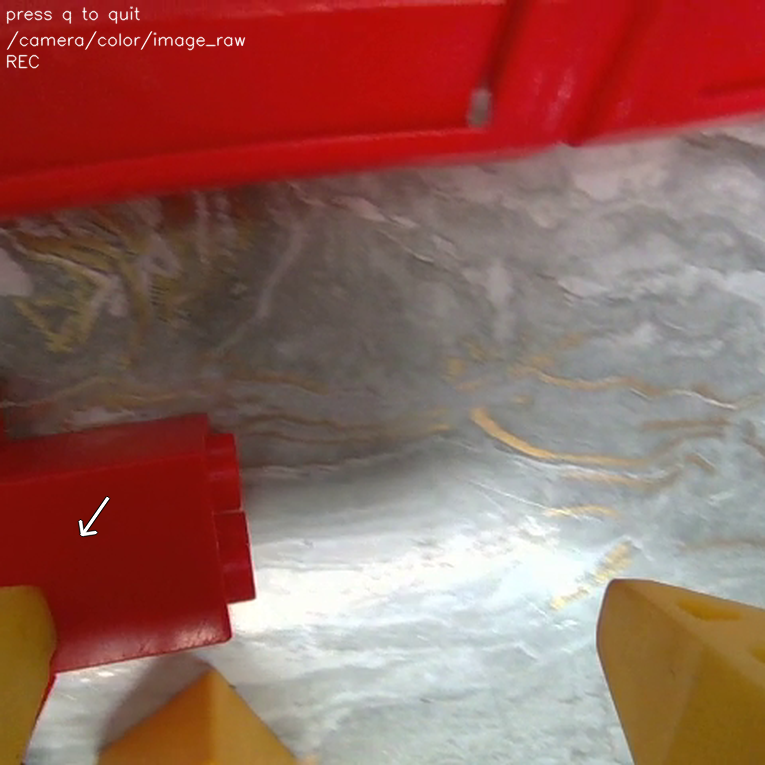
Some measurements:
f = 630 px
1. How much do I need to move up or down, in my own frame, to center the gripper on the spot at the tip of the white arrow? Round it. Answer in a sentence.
The gripper's vertical error to the spot at the tip of the white arrow, expressed in its own frame, is 1 centimetre up.
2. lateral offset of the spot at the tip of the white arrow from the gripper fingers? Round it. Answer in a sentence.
Seen from the wrist camera, the spot at the tip of the white arrow is offset from the fingertips by 4 centimetres left.
